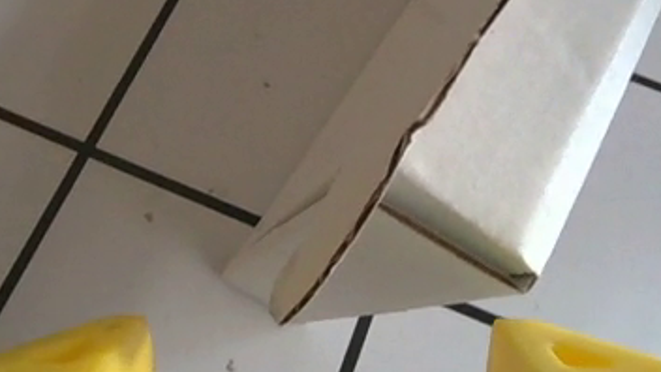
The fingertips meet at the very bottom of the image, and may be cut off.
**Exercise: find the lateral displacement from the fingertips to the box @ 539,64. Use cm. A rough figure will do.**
right 3 cm

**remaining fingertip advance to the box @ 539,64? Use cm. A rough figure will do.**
3 cm

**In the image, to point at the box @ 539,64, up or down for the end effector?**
up

